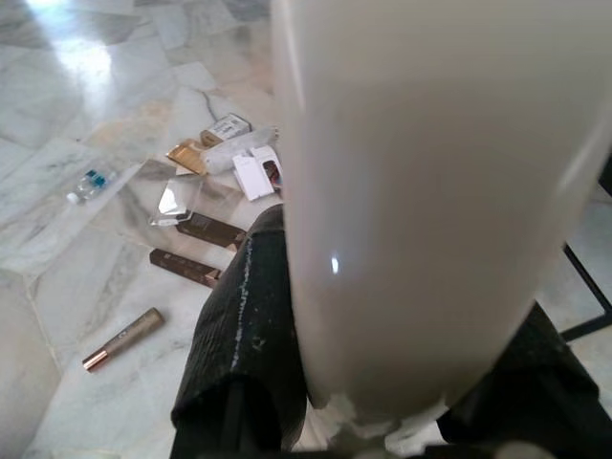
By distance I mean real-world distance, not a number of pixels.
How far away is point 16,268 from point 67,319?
19.7cm

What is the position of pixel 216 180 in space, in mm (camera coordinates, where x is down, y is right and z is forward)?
(-124, -240, 1022)

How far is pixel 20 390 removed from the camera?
2.398 ft

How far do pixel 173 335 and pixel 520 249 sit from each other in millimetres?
818

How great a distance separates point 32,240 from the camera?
0.916m

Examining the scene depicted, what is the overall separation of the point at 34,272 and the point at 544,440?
1.039m

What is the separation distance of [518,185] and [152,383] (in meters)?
0.811

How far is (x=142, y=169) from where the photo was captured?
1.049m

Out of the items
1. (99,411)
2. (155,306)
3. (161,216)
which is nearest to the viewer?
(99,411)

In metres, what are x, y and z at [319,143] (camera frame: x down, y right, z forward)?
(-0.014, 0.002, 0.063)

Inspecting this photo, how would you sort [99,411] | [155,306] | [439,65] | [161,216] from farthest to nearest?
[161,216] > [155,306] > [99,411] > [439,65]

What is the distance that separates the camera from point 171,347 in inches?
30.60

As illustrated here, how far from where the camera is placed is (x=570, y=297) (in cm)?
86.0

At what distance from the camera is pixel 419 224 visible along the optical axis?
6.5 centimetres

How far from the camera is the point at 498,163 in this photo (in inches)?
2.36

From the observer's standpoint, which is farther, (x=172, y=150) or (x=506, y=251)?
(x=172, y=150)

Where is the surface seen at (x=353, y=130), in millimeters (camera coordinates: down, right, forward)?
(-15, 7, 61)

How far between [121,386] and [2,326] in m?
0.302

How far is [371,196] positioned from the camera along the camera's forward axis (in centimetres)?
6.3

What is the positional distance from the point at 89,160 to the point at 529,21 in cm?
120.6

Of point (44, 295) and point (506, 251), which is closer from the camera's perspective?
point (506, 251)

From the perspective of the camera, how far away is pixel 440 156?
0.198ft

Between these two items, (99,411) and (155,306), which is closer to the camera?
(99,411)
